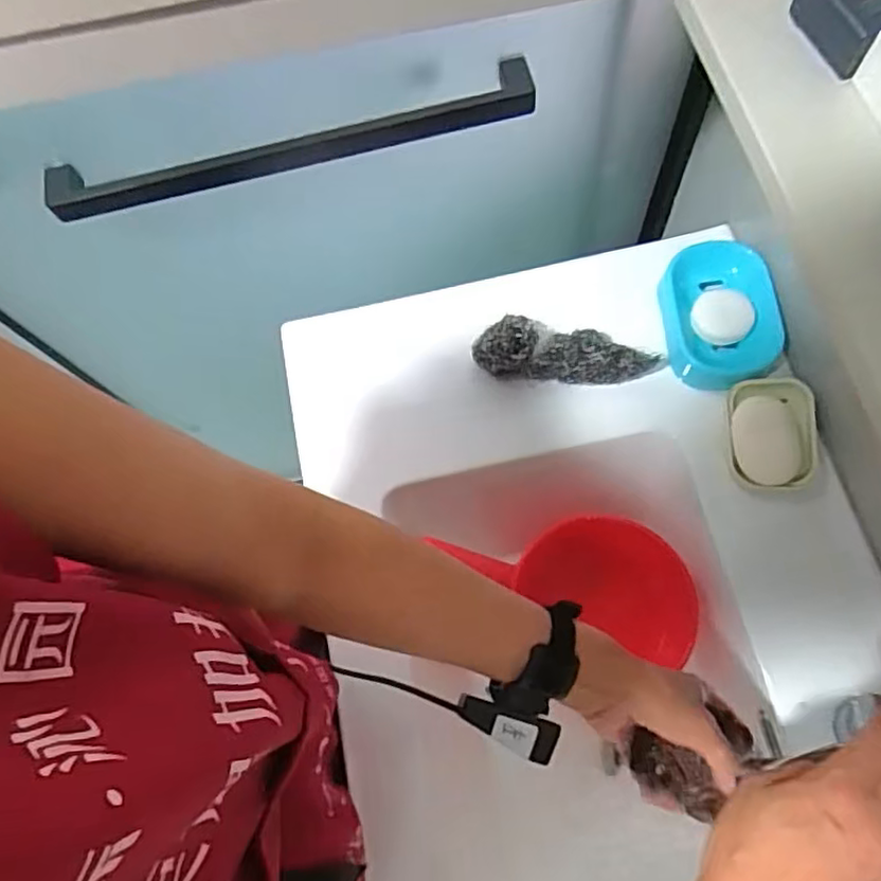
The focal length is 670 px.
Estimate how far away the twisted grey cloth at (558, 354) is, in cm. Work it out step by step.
Edges: (472, 345), (666, 358)
Real size ≈ 19.7 cm
Size in the image = √((666 - 472)² + (358 - 345)²) = 194 px
Depth = focal length × real size / size in the image = 670 × 19.7 / 194 = 68.0 cm
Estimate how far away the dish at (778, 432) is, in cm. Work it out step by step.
Edges: (772, 377), (772, 489)
Real size ≈ 10.7 cm
Size in the image = 489 - 377 = 112 px
Depth = focal length × real size / size in the image = 670 × 10.7 / 112 = 64.0 cm
